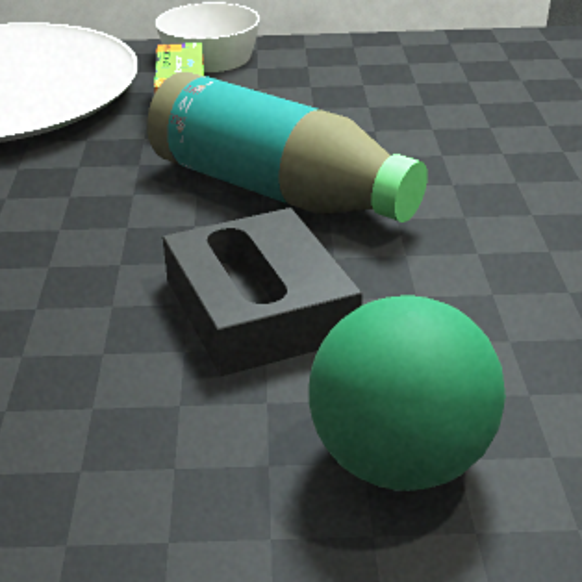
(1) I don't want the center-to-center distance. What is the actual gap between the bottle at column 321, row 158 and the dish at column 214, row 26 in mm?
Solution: 99
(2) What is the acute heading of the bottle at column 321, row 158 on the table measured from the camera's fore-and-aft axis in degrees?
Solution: 53
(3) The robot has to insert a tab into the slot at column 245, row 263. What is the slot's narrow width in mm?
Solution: 19
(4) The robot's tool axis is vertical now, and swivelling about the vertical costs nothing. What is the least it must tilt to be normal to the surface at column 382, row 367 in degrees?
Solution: 38
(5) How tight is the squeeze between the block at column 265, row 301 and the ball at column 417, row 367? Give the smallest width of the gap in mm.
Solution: 39
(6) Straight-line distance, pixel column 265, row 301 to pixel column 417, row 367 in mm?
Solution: 136
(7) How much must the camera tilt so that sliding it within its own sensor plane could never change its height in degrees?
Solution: 55
